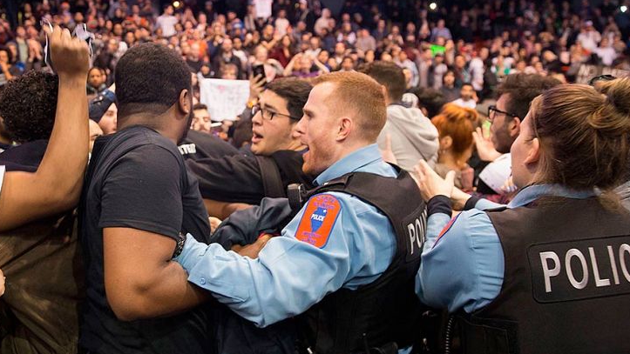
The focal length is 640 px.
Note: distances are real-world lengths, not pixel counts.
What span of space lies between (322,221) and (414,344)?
0.70 meters

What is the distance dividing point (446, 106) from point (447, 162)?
41 cm

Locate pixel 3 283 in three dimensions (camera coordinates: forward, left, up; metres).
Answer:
(1.97, 0.95, -0.32)

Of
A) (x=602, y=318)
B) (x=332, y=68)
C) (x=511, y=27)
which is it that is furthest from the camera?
(x=511, y=27)

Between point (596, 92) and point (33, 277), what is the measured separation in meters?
1.84

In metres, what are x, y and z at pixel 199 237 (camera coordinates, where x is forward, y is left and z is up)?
(2.14, 0.38, -0.20)

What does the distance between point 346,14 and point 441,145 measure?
1613 centimetres

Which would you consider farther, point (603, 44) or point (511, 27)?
point (511, 27)

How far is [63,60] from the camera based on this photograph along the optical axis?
1989 mm

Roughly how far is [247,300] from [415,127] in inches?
99.9

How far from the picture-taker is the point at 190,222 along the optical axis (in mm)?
2105

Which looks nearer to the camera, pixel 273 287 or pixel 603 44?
pixel 273 287

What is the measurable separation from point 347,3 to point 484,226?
2022cm

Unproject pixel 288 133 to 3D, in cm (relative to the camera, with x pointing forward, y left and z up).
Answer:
(334, 14, 23)

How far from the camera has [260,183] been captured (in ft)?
9.87

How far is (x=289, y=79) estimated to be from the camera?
3.46 m

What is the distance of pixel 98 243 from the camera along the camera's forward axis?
6.45 feet

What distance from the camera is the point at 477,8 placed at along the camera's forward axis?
22758 millimetres

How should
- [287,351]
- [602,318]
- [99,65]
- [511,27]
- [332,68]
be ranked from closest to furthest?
[602,318] → [287,351] → [99,65] → [332,68] → [511,27]

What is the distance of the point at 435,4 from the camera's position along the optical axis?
2358 cm

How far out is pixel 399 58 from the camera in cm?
1518

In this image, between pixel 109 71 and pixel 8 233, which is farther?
pixel 109 71

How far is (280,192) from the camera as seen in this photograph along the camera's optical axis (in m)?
3.01
